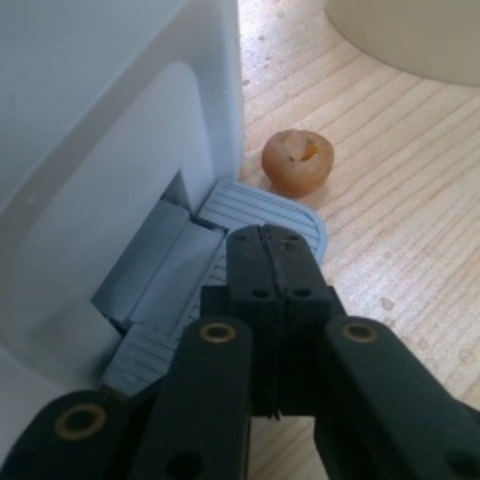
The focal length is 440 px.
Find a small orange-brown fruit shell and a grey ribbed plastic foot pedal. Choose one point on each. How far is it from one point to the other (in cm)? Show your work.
Small orange-brown fruit shell: pixel (299, 163), depth ≈ 13.2 cm
Grey ribbed plastic foot pedal: pixel (249, 207), depth ≈ 11.9 cm
Offset in the image plane ≈ 2.2 cm
Depth offset = 13.2 - 11.9 = 1.3 cm
Straight-line distance = √(offset in the image plane² + depth offset²) = √(2.2² + 1.3²) = 2.6 cm
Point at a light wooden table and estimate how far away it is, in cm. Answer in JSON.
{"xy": [477, 263], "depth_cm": 12.3}
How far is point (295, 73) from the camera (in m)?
0.18
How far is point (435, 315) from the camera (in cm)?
11.6
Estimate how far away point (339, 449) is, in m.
0.07
